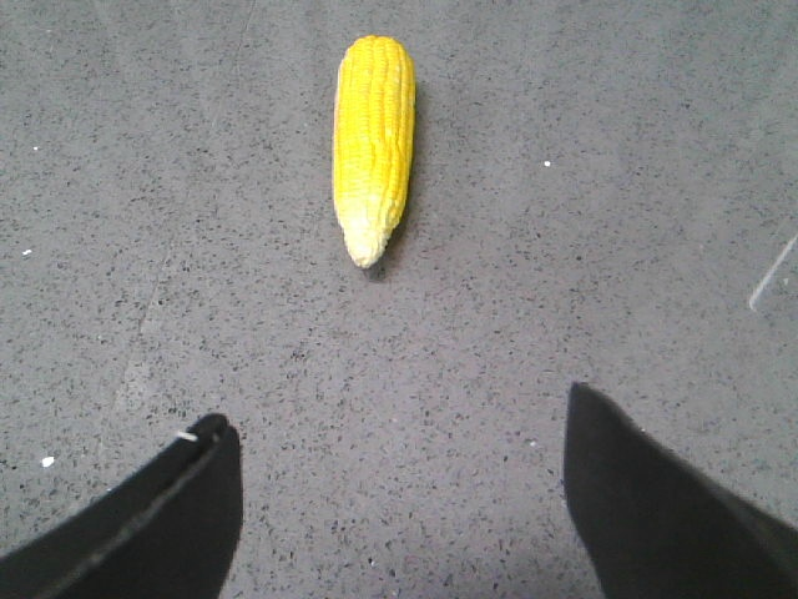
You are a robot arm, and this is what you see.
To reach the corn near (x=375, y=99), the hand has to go left.
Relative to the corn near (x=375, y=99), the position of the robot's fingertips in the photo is lower.
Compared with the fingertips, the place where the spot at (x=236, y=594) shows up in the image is lower.
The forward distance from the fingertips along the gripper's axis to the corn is 11.3 inches.
